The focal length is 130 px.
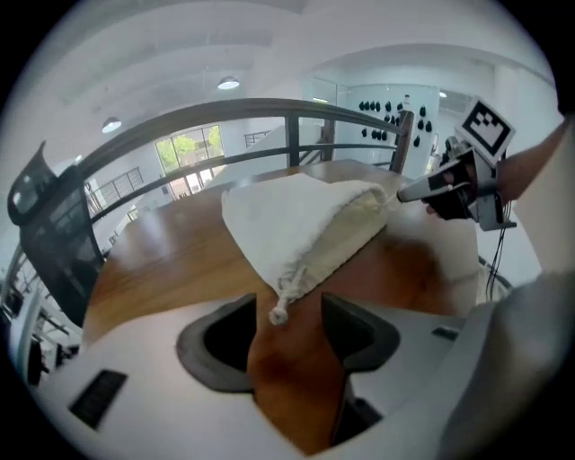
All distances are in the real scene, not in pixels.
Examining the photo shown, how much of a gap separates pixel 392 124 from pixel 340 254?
1541mm

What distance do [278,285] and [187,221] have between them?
24.7cm

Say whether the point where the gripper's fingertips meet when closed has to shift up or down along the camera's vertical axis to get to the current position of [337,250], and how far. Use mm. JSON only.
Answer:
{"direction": "up", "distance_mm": 25}

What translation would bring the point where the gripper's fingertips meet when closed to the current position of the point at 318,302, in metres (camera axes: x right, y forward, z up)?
(0.021, 0.011, -0.020)

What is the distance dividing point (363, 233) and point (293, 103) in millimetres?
647

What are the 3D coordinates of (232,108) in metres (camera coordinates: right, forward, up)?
(-0.213, 0.390, 0.454)

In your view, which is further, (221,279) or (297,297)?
(221,279)

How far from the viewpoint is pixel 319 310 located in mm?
115

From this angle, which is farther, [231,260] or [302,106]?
[302,106]

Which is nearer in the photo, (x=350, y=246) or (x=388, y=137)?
(x=350, y=246)

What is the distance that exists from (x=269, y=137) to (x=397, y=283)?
2.296m

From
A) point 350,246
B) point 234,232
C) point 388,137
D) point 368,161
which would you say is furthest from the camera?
point 368,161

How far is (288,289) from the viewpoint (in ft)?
0.419

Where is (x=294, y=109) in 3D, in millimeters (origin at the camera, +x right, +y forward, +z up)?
(26, 500, 542)

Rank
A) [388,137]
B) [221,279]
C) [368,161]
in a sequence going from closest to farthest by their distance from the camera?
[221,279] → [388,137] → [368,161]

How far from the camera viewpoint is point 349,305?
0.219 ft

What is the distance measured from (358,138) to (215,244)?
4.643 metres

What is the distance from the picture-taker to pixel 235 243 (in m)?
0.192

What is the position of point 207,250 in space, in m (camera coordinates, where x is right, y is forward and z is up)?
(-0.123, 0.185, -0.034)

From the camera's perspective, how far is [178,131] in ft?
1.139

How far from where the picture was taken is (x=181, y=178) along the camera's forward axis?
444 millimetres

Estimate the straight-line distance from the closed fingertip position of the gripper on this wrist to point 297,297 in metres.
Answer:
0.023

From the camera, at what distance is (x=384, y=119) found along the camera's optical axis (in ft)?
8.041

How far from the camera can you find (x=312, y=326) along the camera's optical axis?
0.104 m

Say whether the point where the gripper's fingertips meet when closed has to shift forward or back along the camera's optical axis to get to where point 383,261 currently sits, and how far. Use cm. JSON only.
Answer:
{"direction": "forward", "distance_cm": 3.9}

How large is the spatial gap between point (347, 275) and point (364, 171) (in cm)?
47.1

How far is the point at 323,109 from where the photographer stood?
0.559 meters
